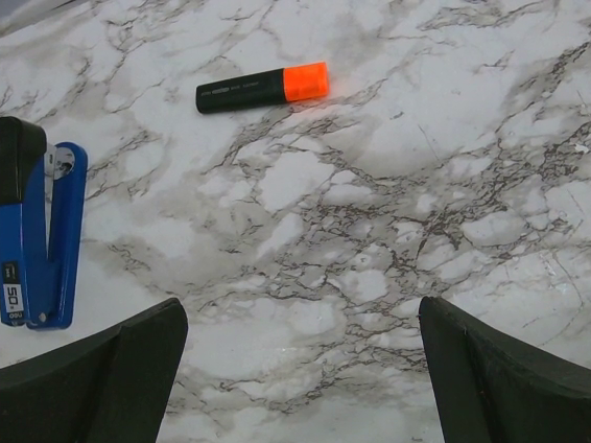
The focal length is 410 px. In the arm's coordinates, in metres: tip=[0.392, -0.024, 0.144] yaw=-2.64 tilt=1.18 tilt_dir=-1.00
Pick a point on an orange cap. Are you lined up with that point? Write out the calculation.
Orange cap: pixel (305, 83)
Going straight down, the gripper lands at: (340, 340)
Offset right in the image ~ -0.021 m
Offset up in the image ~ 0.187 m
Image right, in the arm's axes = (cos(yaw), sin(yaw)) = (cos(-2.64), sin(-2.64)) = (-0.877, -0.481)
Image up, in the arm's axes = (-sin(yaw), cos(yaw)) = (0.481, -0.877)
Move = offset right * image right + offset up * image up = -0.021 * (-0.877, -0.481) + 0.187 * (0.481, -0.877) = (0.108, -0.154) m
Target = tip + move = (0.392, -0.024) + (0.108, -0.154) = (0.500, -0.178) m
Length of the move = sqrt(0.108**2 + (-0.154)**2) = 0.188 m
Lined up (within 0.02 m)? 0.188 >= 0.02, so no
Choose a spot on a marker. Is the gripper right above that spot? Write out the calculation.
Marker: pixel (280, 86)
Going straight down, the gripper lands at: (340, 340)
Offset right in the image ~ -0.039 m
Offset up in the image ~ 0.186 m
Image right, in the arm's axes = (cos(yaw), sin(yaw)) = (cos(-2.64), sin(-2.64)) = (-0.877, -0.481)
Image up, in the arm's axes = (-sin(yaw), cos(yaw)) = (0.481, -0.877)
Move = offset right * image right + offset up * image up = -0.039 * (-0.877, -0.481) + 0.186 * (0.481, -0.877) = (0.124, -0.144) m
Target = tip + move = (0.392, -0.024) + (0.124, -0.144) = (0.516, -0.168) m
Length of the move = sqrt(0.124**2 + (-0.144)**2) = 0.190 m
Lined up (within 0.02 m)? 0.190 >= 0.02, so no
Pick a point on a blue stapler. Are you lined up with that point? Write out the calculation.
Blue stapler: pixel (33, 175)
Going straight down, the gripper lands at: (340, 340)
Offset right in the image ~ -0.211 m
Offset up in the image ~ 0.114 m
Image right, in the arm's axes = (cos(yaw), sin(yaw)) = (cos(-2.64), sin(-2.64)) = (-0.877, -0.481)
Image up, in the arm's axes = (-sin(yaw), cos(yaw)) = (0.481, -0.877)
Move = offset right * image right + offset up * image up = -0.211 * (-0.877, -0.481) + 0.114 * (0.481, -0.877) = (0.240, 0.002) m
Target = tip + move = (0.392, -0.024) + (0.240, 0.002) = (0.632, -0.022) m
Length of the move = sqrt(0.240**2 + 0.002**2) = 0.240 m
Lined up (within 0.02 m)? 0.240 >= 0.02, so no
